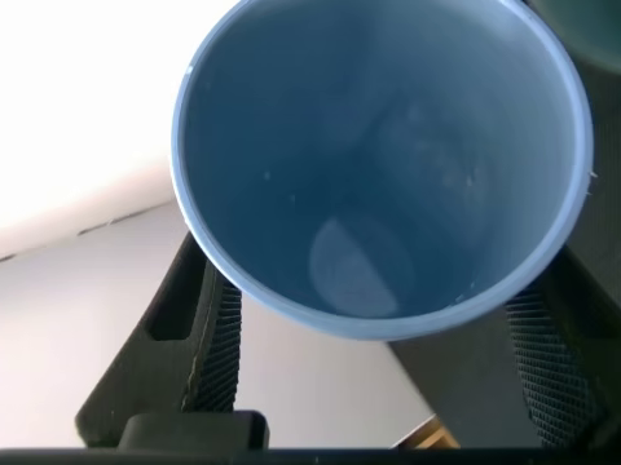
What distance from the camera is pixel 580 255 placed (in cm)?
22.2

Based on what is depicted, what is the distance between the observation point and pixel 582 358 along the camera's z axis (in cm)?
7.3

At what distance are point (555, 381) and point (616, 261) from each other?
166mm

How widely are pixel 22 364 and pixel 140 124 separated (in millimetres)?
303

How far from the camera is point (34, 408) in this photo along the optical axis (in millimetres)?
458

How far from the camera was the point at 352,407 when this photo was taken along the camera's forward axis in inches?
18.21

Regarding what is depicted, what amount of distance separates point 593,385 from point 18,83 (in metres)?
0.490

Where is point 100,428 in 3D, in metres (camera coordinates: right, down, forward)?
(-0.033, 0.031, 0.068)

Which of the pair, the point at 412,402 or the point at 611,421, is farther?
the point at 412,402

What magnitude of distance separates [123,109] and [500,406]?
0.472 metres

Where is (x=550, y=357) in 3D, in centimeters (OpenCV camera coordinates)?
(4.9, 2.5, 8.2)

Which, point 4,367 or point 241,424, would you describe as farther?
point 4,367

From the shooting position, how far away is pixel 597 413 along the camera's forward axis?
6.8cm

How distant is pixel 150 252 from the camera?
22.64 inches

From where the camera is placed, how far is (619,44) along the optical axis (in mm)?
100

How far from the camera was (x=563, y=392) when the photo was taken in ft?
0.254

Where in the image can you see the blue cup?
(374,154)

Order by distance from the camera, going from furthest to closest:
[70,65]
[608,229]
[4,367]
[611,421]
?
1. [4,367]
2. [70,65]
3. [608,229]
4. [611,421]
